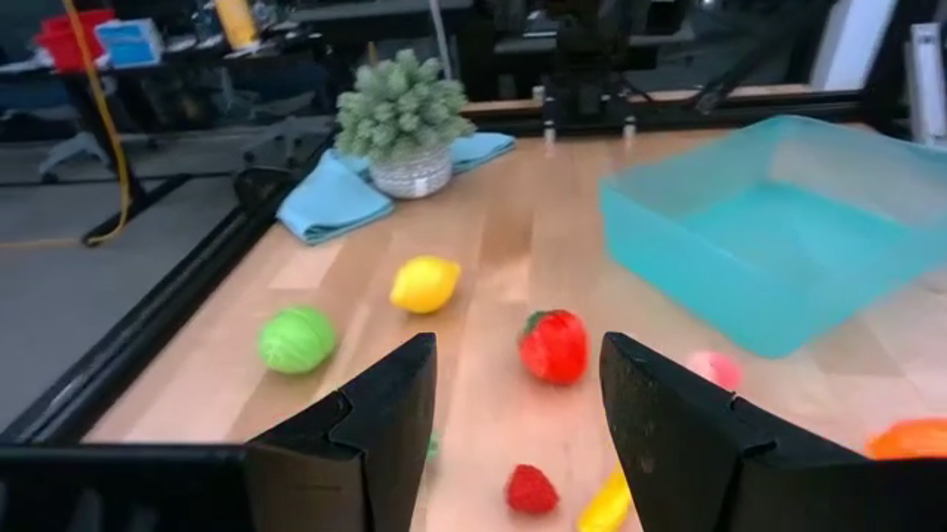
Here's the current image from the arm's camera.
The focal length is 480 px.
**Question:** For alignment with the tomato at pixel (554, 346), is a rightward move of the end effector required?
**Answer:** Yes

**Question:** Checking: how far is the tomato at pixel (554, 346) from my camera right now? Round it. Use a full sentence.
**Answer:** The camera sees the tomato at pixel (554, 346) at a depth of 30 cm.

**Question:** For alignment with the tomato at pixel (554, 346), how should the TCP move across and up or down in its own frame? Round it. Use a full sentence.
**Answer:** The sideways and vertical offset from the gripper's axis to the tomato at pixel (554, 346) is 4 cm to the right and 9 cm down.

